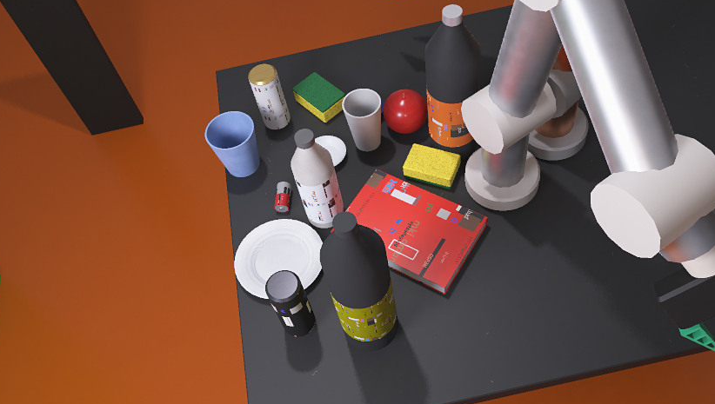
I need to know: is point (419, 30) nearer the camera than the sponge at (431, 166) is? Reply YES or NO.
NO
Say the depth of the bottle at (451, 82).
1.09 m
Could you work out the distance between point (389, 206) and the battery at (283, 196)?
0.19 m
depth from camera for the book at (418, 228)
1.16 m
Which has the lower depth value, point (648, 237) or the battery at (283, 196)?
point (648, 237)
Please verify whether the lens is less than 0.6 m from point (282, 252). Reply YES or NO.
NO
